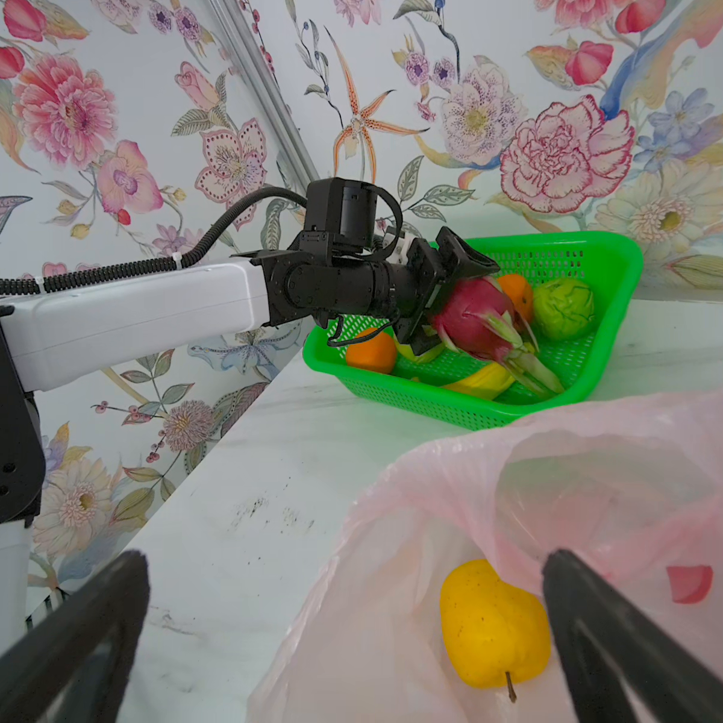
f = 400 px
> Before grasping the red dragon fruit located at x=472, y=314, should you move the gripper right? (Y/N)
Y.
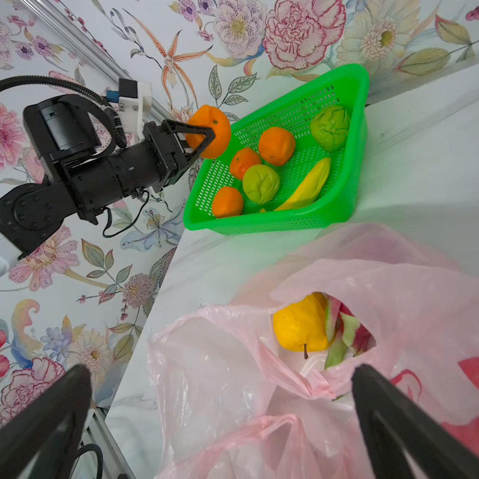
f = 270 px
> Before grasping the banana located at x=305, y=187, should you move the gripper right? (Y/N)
Y.
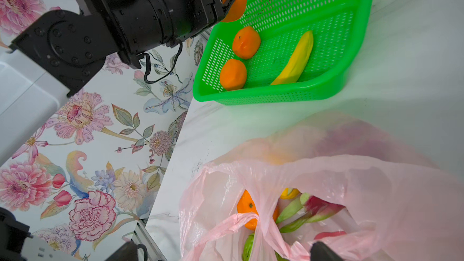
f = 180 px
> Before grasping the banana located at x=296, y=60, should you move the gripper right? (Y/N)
Y.
